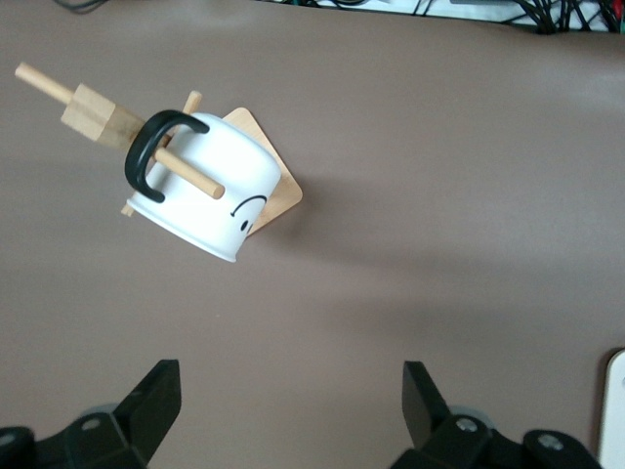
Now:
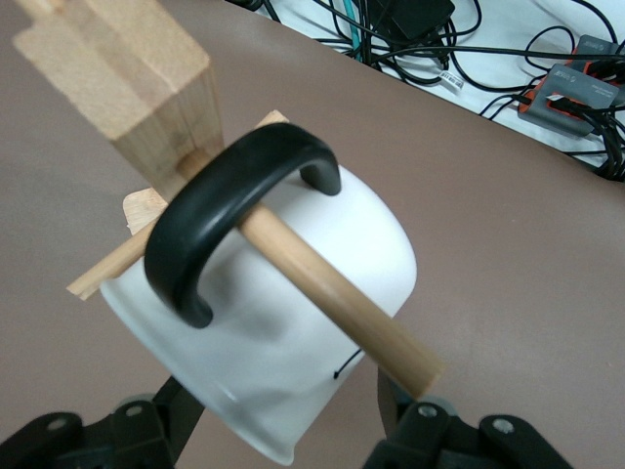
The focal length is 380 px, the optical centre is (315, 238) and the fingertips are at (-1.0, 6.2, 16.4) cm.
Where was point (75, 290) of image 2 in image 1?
[124, 212]
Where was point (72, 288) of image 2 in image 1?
[123, 211]
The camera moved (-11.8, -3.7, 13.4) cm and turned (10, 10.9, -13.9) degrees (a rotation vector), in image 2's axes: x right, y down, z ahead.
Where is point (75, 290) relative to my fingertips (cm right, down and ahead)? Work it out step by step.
Match in image 1: (124, 212)
Lens distortion: small
With the camera's turn undone = (124, 212) rotated by (-10, -10.9, 13.9) degrees = (31, 219)
Parallax in y = 219 - 290 = -71 px
Pixels from centre = 219 - 238 = -19 px
Depth = (focal length * move down - pixels from centre * move ahead) / parallax = (380 * (-3.7) - (-19) * 13.4) / (-71) = (-1406 - (-254.6)) / (-71) = -1151.4 / (-71) = 16.2 cm
Right of the camera = (x - centre x) * depth / focal length = (75 - 315) * 16.2 / 380 = -10.2 cm
Down from the camera = (y - centre y) * depth / focal length = (290 - 238) * 16.2 / 380 = 2.2 cm
Offset = (right, down, depth) - fingertips = (-10.2, 2.2, 16.2) - (-1.0, 6.2, 16.4) = (-9.2, -4.0, -0.2) cm
Would closing now pinch that exact spot? no
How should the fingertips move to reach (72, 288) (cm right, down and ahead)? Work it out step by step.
Match in image 1: (123, 211)
Lens distortion: small
With the camera's turn undone = (123, 211) rotated by (-10, -10.9, 13.9) degrees = (30, 218)
Parallax in y = 218 - 288 = -70 px
Pixels from centre = 218 - 238 = -20 px
Depth = (focal length * move down - pixels from centre * move ahead) / parallax = (380 * (-3.7) - (-20) * 13.4) / (-70) = (-1406 - (-268)) / (-70) = -1138 / (-70) = 16.3 cm
Right of the camera = (x - centre x) * depth / focal length = (72 - 315) * 16.3 / 380 = -10.4 cm
Down from the camera = (y - centre y) * depth / focal length = (288 - 238) * 16.3 / 380 = 2.1 cm
Offset = (right, down, depth) - fingertips = (-10.4, 2.1, 16.3) - (-1.0, 6.2, 16.4) = (-9.4, -4.1, -0.1) cm
Would closing now pinch that exact spot? no
